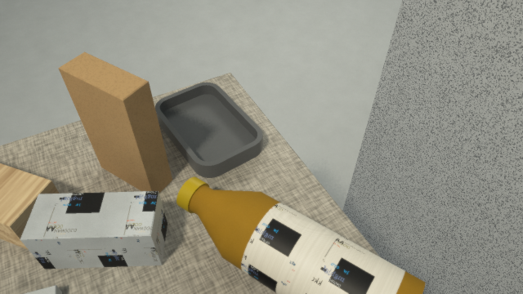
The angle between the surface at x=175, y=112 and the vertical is 90°.
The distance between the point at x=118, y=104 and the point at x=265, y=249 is 6.2 inches.
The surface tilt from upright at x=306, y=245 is 84°.
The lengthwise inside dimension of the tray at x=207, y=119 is 4.4 inches.
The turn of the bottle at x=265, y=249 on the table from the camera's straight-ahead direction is 57°.
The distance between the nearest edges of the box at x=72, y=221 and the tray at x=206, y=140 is 2.4 inches.
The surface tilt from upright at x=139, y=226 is 90°.
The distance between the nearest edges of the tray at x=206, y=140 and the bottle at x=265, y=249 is 1.2 inches.
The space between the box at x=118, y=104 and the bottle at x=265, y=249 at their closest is 1.6 inches.
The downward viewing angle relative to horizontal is 47°.
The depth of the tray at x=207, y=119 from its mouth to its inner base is 0.6 inches.
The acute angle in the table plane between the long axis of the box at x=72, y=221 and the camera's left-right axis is 2°.
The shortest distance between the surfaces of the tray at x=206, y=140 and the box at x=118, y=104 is 1.0 inches.
